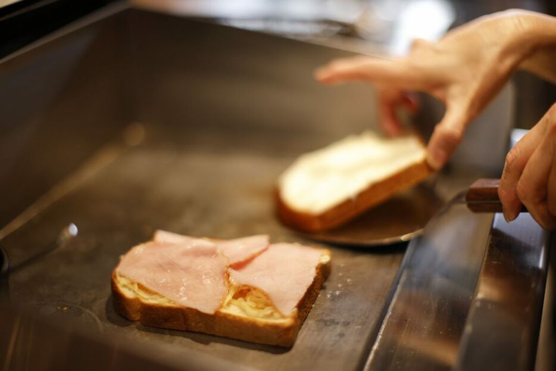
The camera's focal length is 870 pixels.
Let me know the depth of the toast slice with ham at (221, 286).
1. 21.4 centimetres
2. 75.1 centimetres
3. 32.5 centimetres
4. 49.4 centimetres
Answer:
4. 49.4 centimetres
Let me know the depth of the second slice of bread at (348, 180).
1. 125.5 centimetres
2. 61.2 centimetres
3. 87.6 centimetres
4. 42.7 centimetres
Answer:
2. 61.2 centimetres
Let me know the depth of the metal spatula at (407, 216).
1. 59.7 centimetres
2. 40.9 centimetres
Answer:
1. 59.7 centimetres
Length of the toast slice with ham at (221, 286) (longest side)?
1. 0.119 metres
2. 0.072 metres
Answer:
1. 0.119 metres
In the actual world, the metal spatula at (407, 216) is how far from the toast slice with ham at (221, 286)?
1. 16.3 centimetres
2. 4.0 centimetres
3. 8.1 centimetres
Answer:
1. 16.3 centimetres
